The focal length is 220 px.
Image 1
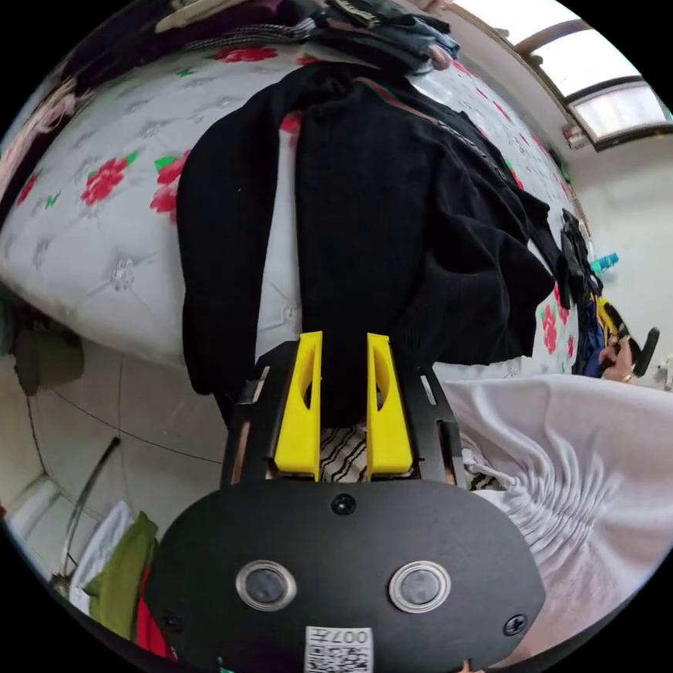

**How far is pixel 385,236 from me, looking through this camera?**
roughly 18.9 centimetres

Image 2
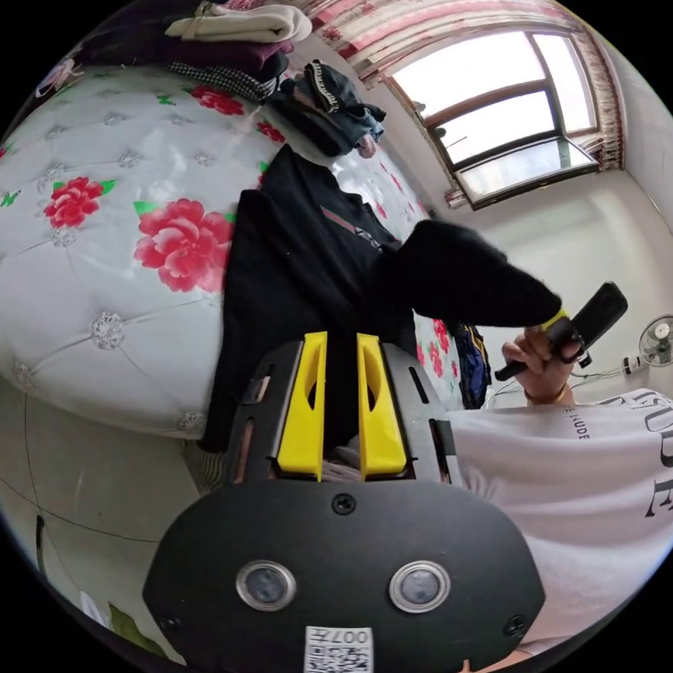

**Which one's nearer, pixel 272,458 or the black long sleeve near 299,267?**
pixel 272,458

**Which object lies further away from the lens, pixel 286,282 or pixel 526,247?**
pixel 526,247

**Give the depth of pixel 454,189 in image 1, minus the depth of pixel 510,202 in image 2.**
-106.7 centimetres

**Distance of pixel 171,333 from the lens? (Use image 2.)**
roughly 14.8 centimetres

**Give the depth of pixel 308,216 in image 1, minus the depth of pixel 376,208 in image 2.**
-42.3 centimetres

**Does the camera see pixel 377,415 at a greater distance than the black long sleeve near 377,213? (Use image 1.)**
no

